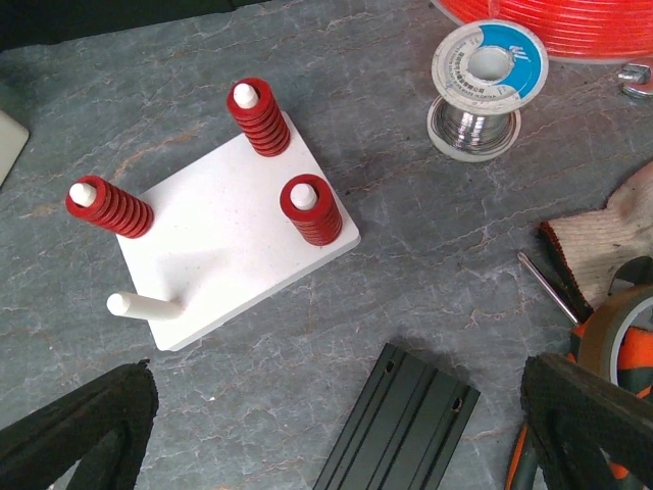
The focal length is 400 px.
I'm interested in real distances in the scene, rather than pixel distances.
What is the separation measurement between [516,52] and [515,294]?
145 mm

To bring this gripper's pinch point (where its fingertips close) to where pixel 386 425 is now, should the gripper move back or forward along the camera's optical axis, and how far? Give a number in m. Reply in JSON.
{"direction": "forward", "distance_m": 0.136}

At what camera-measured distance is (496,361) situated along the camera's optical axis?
9.48 inches

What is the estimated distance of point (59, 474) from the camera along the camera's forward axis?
6.5cm

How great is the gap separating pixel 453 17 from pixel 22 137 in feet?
1.264

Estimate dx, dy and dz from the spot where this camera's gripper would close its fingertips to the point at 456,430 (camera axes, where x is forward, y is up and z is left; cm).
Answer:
(12.9, -7.4, -7.5)

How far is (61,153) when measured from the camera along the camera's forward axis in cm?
34.7

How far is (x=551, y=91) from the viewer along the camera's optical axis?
0.280 m

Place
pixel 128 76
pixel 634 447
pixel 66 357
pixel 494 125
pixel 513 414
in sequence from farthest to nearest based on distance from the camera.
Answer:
pixel 128 76, pixel 66 357, pixel 494 125, pixel 513 414, pixel 634 447

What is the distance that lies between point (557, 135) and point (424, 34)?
12.8 cm

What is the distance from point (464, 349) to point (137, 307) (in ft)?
0.649

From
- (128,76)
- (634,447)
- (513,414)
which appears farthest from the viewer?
(128,76)

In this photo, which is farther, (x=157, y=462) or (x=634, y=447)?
(x=157, y=462)

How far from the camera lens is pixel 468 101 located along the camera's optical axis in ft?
0.736

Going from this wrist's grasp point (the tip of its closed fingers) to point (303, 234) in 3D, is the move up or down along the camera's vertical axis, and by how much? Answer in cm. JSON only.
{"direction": "up", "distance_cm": 3.9}

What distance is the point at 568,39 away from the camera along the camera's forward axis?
0.865 ft

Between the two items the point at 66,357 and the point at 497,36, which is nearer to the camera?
the point at 497,36

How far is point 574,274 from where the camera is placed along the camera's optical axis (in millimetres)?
233

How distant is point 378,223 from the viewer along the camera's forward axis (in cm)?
27.8

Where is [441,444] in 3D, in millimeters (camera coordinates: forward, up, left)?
(227, -116, -68)

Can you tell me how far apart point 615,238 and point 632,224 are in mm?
14

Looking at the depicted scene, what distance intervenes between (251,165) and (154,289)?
0.369 feet

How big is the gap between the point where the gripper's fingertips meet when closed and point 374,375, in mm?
153

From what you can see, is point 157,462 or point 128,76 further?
point 128,76

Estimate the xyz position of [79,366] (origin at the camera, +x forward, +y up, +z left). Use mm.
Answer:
(289, -91, 180)

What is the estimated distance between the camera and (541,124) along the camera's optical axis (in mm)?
275

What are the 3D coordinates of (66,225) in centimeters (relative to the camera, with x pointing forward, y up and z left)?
(32.5, 1.5, 21.3)
